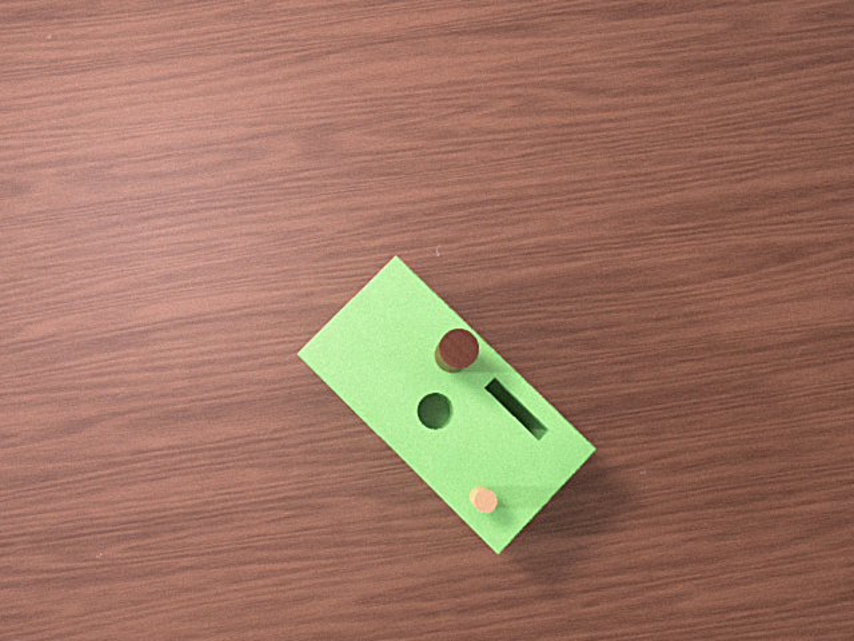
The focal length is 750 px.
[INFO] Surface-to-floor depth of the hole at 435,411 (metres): 0.02
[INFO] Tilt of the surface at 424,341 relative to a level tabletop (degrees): 0
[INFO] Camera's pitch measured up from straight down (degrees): 8
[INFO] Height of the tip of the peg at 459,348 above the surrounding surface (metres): 0.03
